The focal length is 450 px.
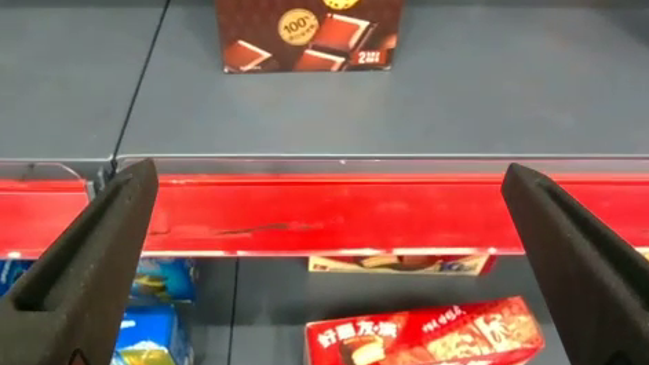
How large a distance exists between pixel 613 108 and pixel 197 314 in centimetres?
52.3

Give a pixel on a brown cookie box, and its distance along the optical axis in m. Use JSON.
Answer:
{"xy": [310, 4], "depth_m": 0.221}

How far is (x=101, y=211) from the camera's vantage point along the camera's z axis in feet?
0.31

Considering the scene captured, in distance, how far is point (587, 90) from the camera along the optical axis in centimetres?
24.9

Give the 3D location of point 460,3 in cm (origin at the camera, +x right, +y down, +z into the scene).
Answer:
(8.8, -11.6, 29.7)

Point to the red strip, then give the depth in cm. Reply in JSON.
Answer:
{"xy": [317, 211], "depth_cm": 21.3}

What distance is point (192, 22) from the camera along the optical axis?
0.27 metres

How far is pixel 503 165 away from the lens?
214 millimetres

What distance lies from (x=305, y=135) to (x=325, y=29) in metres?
0.06

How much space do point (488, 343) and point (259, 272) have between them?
309mm

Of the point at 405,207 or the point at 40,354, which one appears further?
the point at 405,207

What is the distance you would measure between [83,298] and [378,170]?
150 mm

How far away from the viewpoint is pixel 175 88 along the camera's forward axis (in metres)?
0.23

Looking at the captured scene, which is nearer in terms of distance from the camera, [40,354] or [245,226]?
[40,354]

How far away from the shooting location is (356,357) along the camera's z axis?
0.47 metres

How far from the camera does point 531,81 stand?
0.25m

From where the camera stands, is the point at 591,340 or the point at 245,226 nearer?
the point at 591,340

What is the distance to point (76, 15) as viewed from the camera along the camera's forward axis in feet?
0.90

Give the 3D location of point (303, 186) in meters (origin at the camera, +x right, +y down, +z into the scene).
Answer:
(-0.010, 0.002, 0.206)
